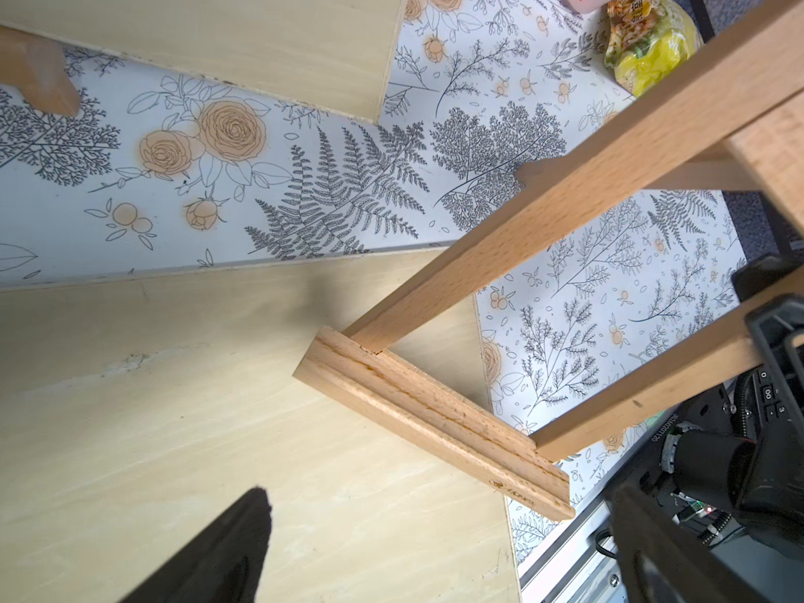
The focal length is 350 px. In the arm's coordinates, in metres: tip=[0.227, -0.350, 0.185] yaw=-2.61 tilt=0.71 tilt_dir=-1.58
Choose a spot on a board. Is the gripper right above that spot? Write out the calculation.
Board: at (121, 401)
Spot straight below the gripper: (342, 410)
Offset right in the image ≈ -0.121 m
Offset up in the image ≈ 0.012 m
Image right, in the arm's axes = (cos(yaw), sin(yaw)) = (cos(-2.61), sin(-2.61)) = (-0.862, -0.507)
Image up, in the arm's axes = (-sin(yaw), cos(yaw)) = (0.507, -0.862)
Move = offset right · image right + offset up · image up = -0.121 · (-0.862, -0.507) + 0.012 · (0.507, -0.862) = (0.110, 0.051) m
New position = tip + move = (0.227, -0.350) + (0.110, 0.051) = (0.337, -0.299) m
Length of the move = √(0.110² + 0.051²) = 0.121 m
Lined up (within 0.02 m)? 0.121 ≥ 0.02, so no
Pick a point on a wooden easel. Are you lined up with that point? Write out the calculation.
Wooden easel: at (736, 117)
Spot straight below the gripper: (342, 410)
Offset right in the image ≈ 0.068 m
Offset up in the image ≈ 0.097 m
Image right, in the arm's axes = (cos(yaw), sin(yaw)) = (cos(-2.61), sin(-2.61)) = (-0.862, -0.507)
Image up, in the arm's axes = (-sin(yaw), cos(yaw)) = (0.507, -0.862)
Move = offset right · image right + offset up · image up = 0.068 · (-0.862, -0.507) + 0.097 · (0.507, -0.862) = (-0.009, -0.118) m
New position = tip + move = (0.227, -0.350) + (-0.009, -0.118) = (0.218, -0.468) m
Length of the move = √((-0.009)² + (-0.118)²) = 0.118 m
Lined up (within 0.02 m)? 0.118 ≥ 0.02, so no
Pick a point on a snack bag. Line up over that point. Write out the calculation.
Snack bag: at (656, 38)
Spot straight below the gripper: (342, 410)
Offset right in the image ≈ 0.270 m
Offset up in the image ≈ 0.311 m
Image right, in the arm's axes = (cos(yaw), sin(yaw)) = (cos(-2.61), sin(-2.61)) = (-0.862, -0.507)
Image up, in the arm's axes = (-sin(yaw), cos(yaw)) = (0.507, -0.862)
Move = offset right · image right + offset up · image up = 0.270 · (-0.862, -0.507) + 0.311 · (0.507, -0.862) = (-0.075, -0.405) m
New position = tip + move = (0.227, -0.350) + (-0.075, -0.405) = (0.152, -0.755) m
Length of the move = √((-0.075)² + (-0.405)²) = 0.412 m
Lined up already (within 0.02 m)? 0.412 ≥ 0.02, so no
